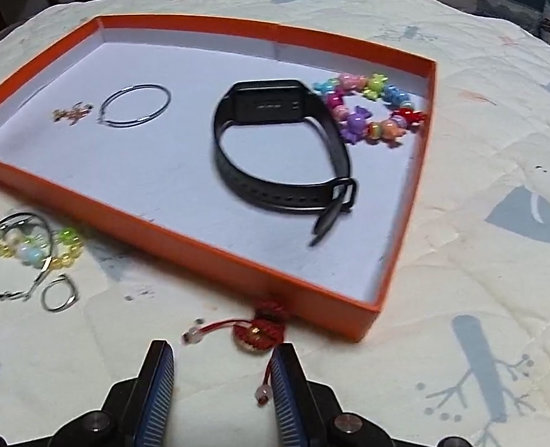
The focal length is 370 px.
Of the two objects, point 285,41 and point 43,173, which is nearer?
point 43,173

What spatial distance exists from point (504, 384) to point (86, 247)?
193 millimetres

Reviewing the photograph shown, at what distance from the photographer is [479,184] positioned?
0.179 meters

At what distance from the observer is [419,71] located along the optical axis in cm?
22.3

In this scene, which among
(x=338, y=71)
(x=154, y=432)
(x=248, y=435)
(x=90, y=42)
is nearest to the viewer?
(x=154, y=432)

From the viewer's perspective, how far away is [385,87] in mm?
229

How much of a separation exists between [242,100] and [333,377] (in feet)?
0.492

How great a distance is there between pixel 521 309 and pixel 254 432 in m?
0.122

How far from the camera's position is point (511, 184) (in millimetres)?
177

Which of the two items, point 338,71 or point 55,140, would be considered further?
point 338,71

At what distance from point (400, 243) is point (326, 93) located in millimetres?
124

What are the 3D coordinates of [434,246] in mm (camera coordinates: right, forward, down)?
(73, 157, 9)

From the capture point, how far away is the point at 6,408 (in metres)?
0.107

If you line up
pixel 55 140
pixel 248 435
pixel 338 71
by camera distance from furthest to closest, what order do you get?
pixel 338 71 → pixel 55 140 → pixel 248 435

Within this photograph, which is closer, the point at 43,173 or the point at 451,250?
the point at 451,250

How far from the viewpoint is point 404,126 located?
7.99 inches

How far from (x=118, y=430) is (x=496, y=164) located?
0.727ft

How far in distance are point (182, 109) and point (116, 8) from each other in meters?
0.311

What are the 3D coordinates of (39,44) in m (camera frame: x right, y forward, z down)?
(-0.281, 0.352, -0.235)

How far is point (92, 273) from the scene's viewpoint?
0.496 feet

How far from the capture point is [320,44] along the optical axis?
241 mm

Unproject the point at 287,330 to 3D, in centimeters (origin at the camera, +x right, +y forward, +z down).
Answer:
(0.5, 13.4, 4.0)

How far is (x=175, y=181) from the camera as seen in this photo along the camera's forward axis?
0.184 metres
